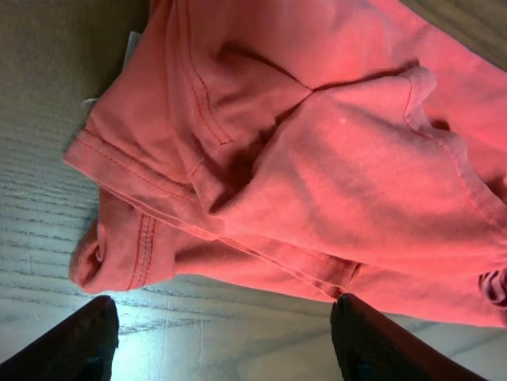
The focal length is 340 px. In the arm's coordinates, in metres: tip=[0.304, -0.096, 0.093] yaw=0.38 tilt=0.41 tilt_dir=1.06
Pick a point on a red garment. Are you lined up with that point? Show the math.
Red garment: at (294, 116)
Spot straight below the gripper: (170, 225)
Error right in the picture ≈ 0.066 m
Error up in the picture ≈ 0.054 m
Picture right, in the arm's axes = (cos(yaw), sin(yaw)) = (cos(0.38), sin(0.38)) = (0.929, 0.371)
Picture up, in the arm's axes = (-sin(yaw), cos(yaw)) = (-0.371, 0.929)
Move = error right × picture right + error up × picture up = 0.066 × (0.929, 0.371) + 0.054 × (-0.371, 0.929) = (0.041, 0.075) m
New position = tip + move = (0.304, -0.096) + (0.041, 0.075) = (0.345, -0.021) m
Length of the move = √(0.041² + 0.075²) = 0.085 m
Lined up (within 0.02 m)? 0.085 ≥ 0.02, so no
